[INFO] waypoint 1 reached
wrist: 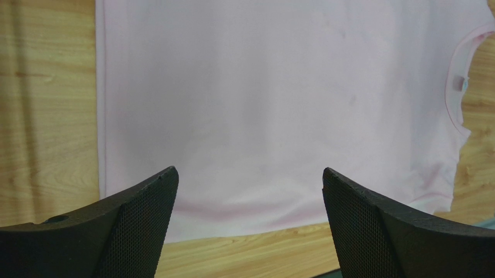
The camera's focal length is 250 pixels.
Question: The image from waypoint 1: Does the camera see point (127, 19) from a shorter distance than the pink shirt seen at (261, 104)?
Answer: Yep

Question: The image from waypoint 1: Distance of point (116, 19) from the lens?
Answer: Roughly 21 cm

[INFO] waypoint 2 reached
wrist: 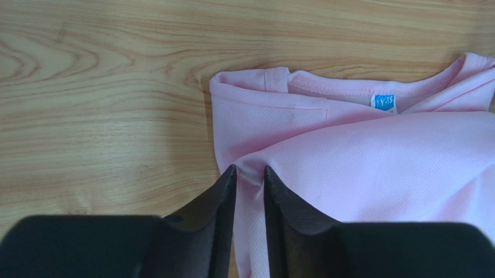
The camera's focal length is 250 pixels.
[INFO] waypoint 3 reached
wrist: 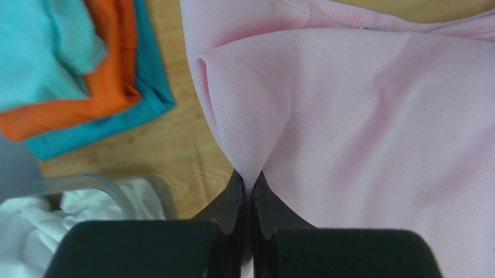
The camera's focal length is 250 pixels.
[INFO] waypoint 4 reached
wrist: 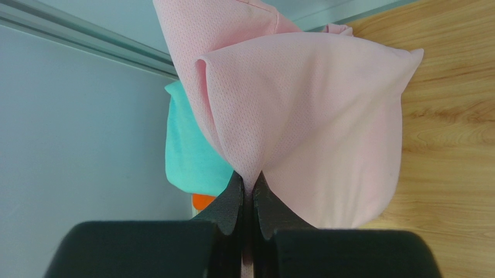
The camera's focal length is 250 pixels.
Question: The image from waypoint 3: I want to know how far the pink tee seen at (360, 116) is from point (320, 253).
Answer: Roughly 18 cm

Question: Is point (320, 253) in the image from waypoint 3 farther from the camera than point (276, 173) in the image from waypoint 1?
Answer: Nope

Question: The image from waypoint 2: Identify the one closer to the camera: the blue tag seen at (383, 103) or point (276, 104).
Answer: Point (276, 104)

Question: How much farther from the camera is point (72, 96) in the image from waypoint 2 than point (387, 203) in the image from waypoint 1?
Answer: 5 cm

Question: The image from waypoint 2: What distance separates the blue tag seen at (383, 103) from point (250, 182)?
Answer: Roughly 13 cm

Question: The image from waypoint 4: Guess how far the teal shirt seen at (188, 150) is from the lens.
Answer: Roughly 36 cm

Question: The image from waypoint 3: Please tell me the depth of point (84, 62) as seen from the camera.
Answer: Roughly 21 cm

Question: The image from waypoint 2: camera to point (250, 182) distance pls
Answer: Roughly 15 cm

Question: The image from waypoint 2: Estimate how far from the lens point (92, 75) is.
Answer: Roughly 14 cm

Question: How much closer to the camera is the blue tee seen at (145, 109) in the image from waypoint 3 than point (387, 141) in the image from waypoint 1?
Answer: 12 cm

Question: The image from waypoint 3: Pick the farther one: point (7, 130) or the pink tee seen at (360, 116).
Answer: Point (7, 130)

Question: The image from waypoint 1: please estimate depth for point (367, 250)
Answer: Roughly 9 cm

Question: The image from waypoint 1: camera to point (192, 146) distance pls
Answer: Roughly 25 cm

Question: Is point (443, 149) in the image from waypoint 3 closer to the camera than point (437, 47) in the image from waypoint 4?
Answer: Yep

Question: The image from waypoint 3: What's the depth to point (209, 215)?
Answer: Roughly 8 cm

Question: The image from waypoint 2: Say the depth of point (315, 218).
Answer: Roughly 8 cm

